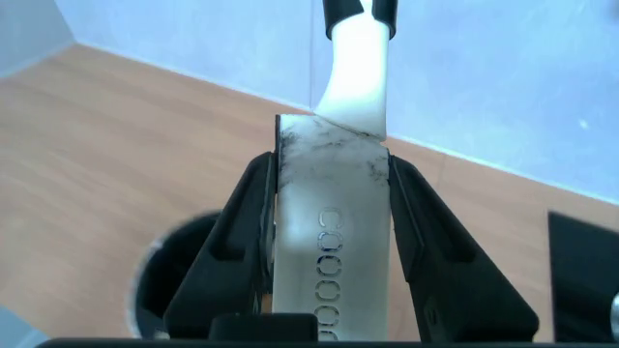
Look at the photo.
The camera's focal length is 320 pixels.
Q: what depth is the blade at [335, 209] at
Answer in cm. Reply in plain English.
A: That's 11.5 cm.
Q: Tell me which of the point at [210, 51] and the point at [487, 151] is more distant from the lens. Reply in plain English.
A: Farther: the point at [210, 51]
Q: Is the camera more than 30 cm away from the point at [45, 145]? Reply YES or NO.
A: YES.
Q: What is the distance between the camera and the point at [408, 326] (cm)? Reply in plain English.
A: The camera is 42.8 cm from the point at [408, 326].
Q: does the point at [46, 130] sit closer to the lens than the point at [167, 190] does
Reply YES or NO.
A: NO.
Q: What's the distance to the point at [280, 166] from the camera position (cm)? Reply in plain English.
A: Looks like 11.9 cm.
